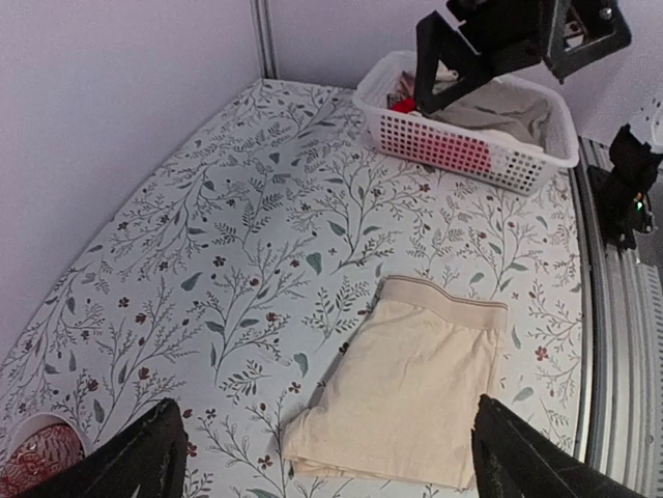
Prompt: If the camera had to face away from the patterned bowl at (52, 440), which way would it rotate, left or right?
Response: right

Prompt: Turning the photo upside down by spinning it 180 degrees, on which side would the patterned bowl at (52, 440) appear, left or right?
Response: right

